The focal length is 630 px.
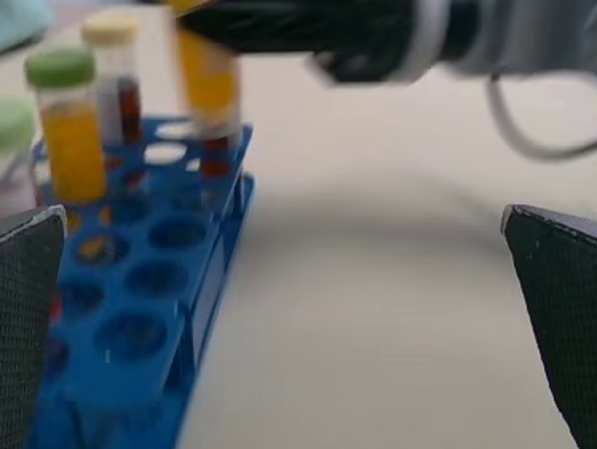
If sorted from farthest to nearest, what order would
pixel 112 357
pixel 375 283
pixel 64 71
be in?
pixel 375 283 → pixel 64 71 → pixel 112 357

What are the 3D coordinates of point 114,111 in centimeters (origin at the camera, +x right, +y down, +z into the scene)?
(-10.9, -6.7, 36.1)

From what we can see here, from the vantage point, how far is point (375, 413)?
0.866 feet

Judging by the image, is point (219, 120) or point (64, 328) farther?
point (219, 120)

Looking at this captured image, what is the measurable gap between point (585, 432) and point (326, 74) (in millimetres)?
256

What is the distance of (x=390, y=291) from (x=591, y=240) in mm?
249

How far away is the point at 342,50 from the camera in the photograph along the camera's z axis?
302mm

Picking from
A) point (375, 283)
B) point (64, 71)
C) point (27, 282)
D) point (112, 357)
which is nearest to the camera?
point (27, 282)

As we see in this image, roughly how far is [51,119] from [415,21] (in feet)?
0.593

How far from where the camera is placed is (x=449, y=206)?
1.314 ft

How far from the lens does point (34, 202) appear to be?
0.812ft

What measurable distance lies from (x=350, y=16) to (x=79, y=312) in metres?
0.180

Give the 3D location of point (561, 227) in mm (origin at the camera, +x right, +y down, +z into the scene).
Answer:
(35, 0, 90)

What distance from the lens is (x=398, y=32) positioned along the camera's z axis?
0.990ft

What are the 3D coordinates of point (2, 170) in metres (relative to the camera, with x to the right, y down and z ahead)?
(-0.112, -0.020, 0.227)

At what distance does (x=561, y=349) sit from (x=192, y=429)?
190 mm

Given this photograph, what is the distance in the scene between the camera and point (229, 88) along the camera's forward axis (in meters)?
0.300

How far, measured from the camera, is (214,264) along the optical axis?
11.74 inches

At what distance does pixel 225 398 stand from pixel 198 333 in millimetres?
29

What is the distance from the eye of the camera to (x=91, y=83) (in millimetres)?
291

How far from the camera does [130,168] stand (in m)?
0.348

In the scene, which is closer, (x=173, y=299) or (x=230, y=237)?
(x=173, y=299)

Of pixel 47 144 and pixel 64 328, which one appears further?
pixel 47 144
